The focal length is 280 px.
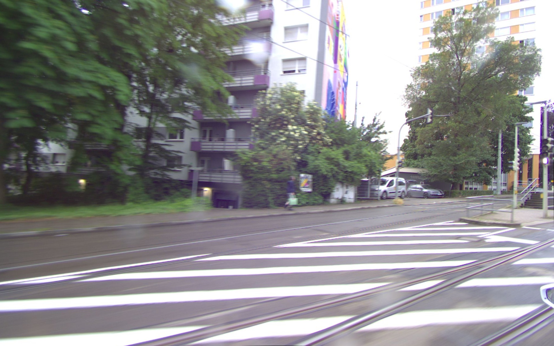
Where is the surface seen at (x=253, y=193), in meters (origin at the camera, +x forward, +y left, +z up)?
(15.11, 1.38, -0.95)

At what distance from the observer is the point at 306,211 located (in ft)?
45.6

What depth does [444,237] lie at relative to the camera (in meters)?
7.53

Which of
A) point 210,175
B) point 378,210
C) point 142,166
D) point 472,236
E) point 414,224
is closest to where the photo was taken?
point 472,236

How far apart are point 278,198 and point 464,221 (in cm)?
880

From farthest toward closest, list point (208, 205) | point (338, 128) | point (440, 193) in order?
point (440, 193)
point (338, 128)
point (208, 205)

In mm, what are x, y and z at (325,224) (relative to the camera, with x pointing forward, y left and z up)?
(9561, -1542, -1592)

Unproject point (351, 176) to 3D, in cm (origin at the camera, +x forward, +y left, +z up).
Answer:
(1942, -494, -12)

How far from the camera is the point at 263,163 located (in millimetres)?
15008

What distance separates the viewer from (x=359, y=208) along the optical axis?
51.4ft

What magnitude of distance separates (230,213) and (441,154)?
2512 centimetres

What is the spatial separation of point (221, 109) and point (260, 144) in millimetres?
3647

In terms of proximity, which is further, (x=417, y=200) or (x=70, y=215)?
(x=417, y=200)

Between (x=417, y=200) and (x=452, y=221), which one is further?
(x=417, y=200)

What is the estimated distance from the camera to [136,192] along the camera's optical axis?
16410 millimetres

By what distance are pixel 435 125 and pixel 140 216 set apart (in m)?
30.3

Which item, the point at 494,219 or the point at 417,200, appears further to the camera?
the point at 417,200

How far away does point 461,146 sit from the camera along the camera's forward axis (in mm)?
30686

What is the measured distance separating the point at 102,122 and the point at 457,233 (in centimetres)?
1338

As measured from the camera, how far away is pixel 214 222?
10.5 meters

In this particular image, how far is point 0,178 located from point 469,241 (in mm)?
17957

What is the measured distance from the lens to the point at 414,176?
33531 millimetres

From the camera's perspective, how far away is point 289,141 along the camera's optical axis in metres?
16.9
